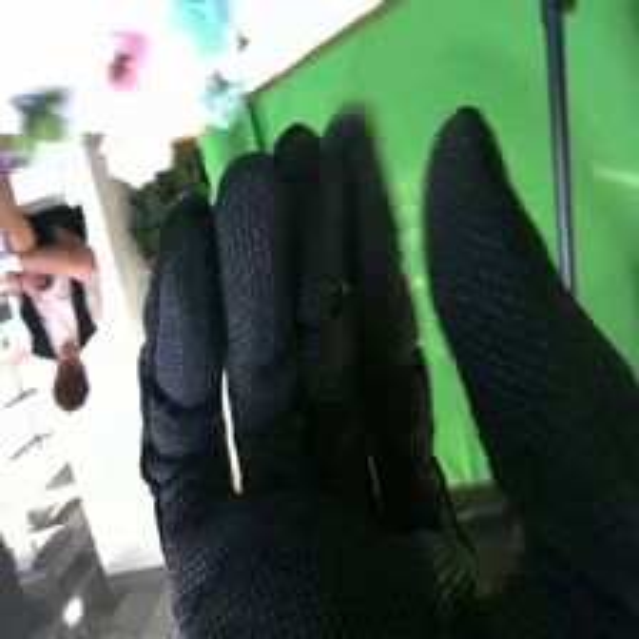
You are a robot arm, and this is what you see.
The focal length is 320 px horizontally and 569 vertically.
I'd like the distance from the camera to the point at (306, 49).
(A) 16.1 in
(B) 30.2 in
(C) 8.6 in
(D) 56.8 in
(A)
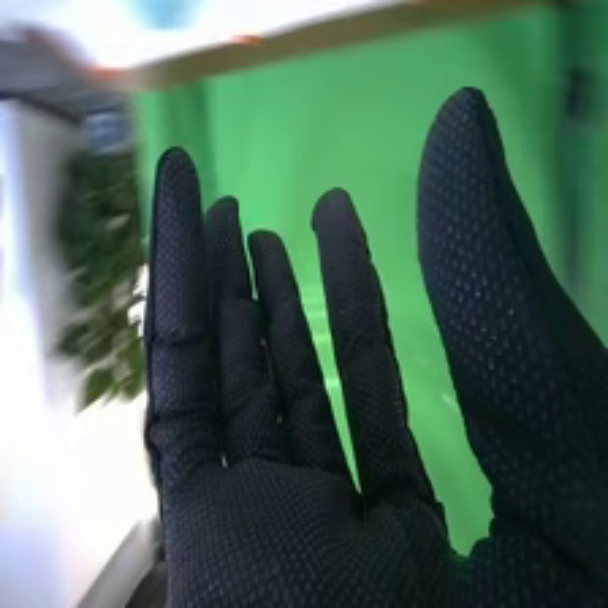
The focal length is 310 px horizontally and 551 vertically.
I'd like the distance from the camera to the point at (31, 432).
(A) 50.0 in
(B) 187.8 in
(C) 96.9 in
(C)
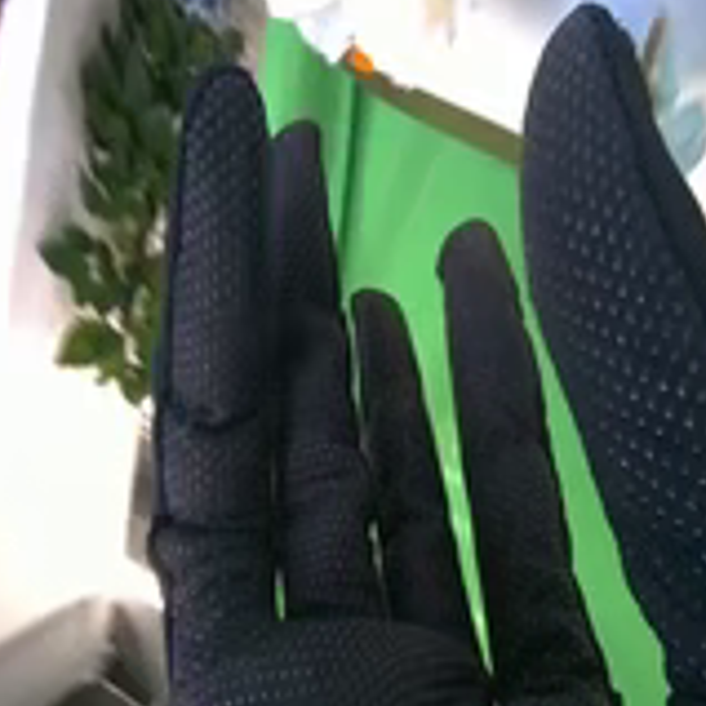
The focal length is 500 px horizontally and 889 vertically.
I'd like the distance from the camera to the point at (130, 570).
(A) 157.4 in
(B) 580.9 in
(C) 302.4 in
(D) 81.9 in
(A)
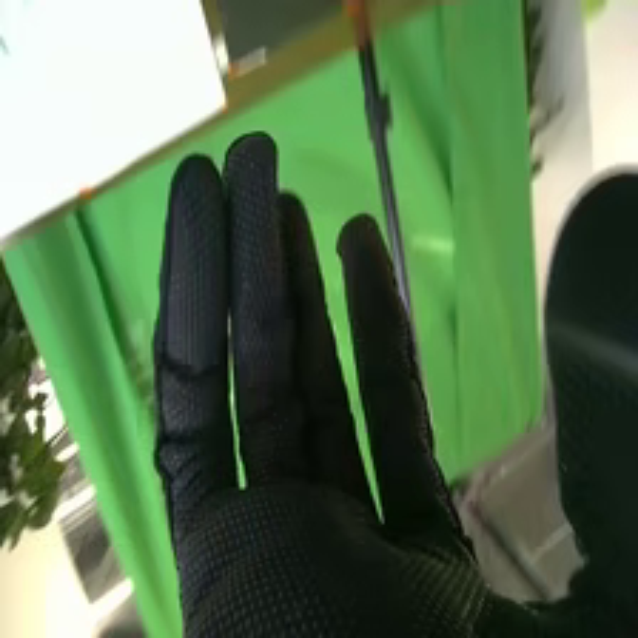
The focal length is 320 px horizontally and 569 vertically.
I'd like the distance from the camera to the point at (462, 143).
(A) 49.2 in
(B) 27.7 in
(A)
